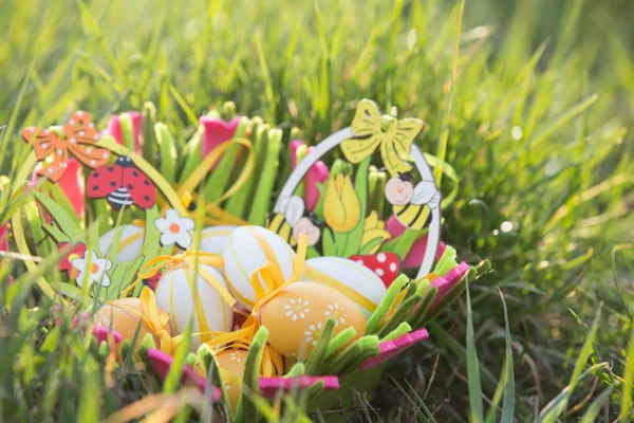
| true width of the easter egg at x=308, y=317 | 39 millimeters |
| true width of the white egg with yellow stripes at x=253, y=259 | 42 millimeters |
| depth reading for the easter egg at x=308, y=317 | 549 millimeters |
